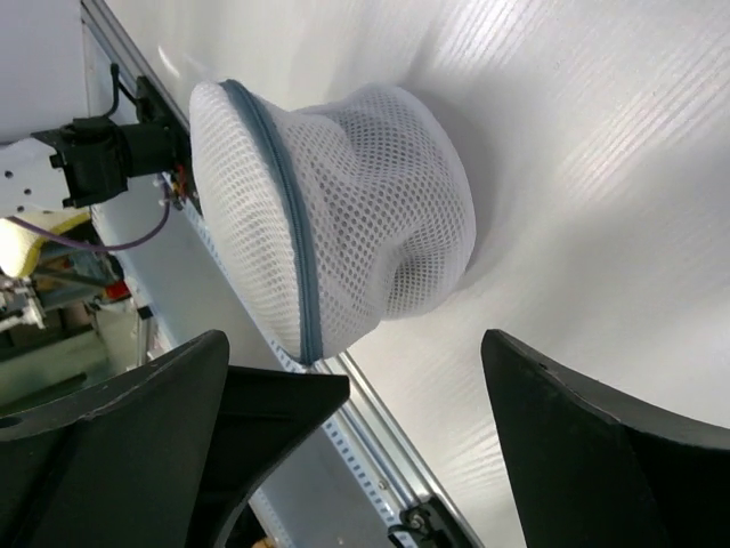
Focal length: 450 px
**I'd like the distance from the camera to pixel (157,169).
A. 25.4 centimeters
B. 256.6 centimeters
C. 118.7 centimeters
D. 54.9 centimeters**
D. 54.9 centimeters

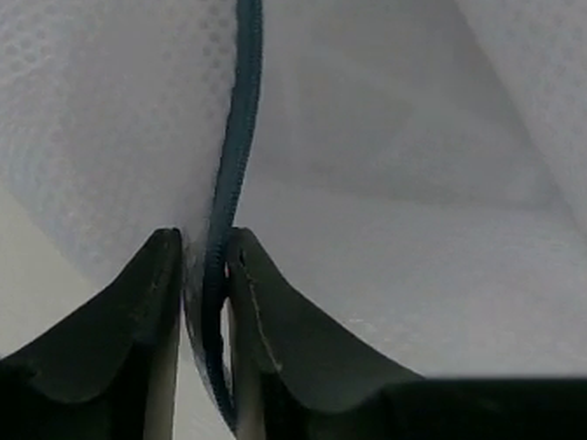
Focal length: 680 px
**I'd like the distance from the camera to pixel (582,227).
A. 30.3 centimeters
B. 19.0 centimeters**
B. 19.0 centimeters

